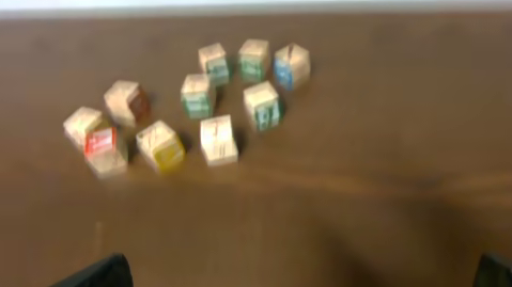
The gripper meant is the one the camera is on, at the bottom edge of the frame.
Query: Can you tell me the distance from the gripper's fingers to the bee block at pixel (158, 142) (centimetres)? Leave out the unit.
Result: 26.7
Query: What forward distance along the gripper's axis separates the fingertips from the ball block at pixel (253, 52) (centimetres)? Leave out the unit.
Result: 34.6
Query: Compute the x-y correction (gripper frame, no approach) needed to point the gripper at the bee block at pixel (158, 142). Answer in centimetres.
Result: 13.1 to the left, 5.0 down
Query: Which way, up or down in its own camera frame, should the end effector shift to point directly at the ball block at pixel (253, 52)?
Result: up
